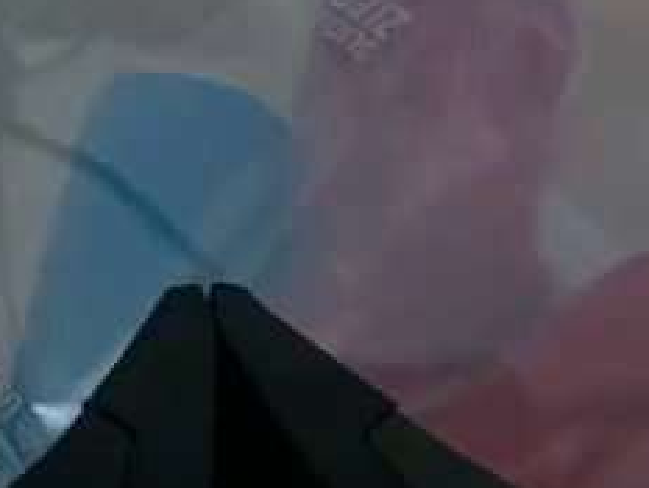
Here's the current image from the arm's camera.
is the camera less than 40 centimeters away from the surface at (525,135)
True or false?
true

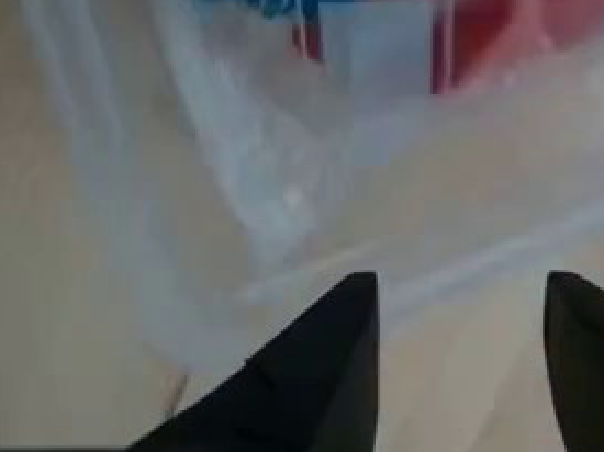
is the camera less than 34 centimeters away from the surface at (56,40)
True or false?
true

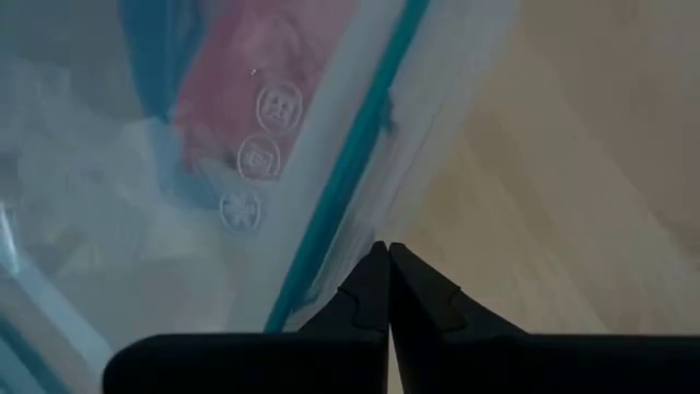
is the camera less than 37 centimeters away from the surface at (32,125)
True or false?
true

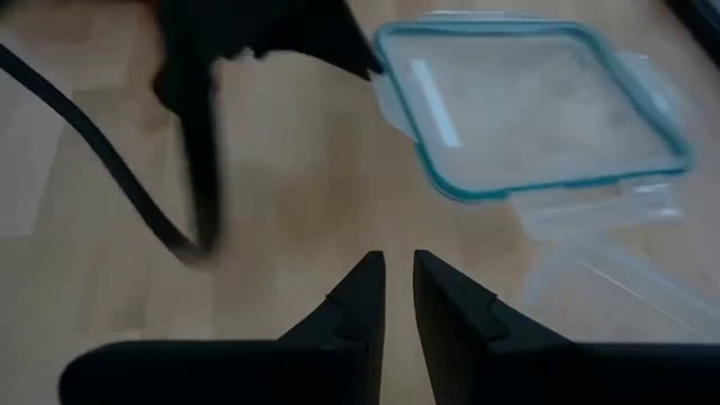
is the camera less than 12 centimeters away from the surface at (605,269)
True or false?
false

